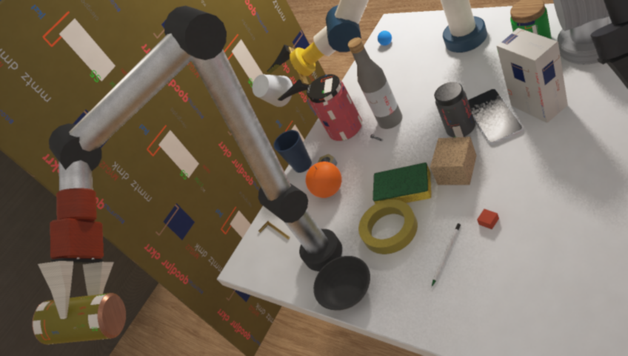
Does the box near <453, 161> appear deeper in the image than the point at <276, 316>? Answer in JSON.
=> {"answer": false}
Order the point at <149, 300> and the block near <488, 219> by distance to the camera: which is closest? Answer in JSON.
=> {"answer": "block near <488, 219>"}
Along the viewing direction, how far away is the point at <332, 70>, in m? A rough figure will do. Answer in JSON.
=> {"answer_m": 2.8}
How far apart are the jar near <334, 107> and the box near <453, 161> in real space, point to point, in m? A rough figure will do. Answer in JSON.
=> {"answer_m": 0.3}
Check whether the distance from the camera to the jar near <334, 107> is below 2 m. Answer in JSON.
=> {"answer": true}
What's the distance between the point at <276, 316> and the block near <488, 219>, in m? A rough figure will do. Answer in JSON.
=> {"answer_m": 1.1}
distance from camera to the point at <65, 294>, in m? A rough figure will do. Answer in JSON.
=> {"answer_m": 0.8}
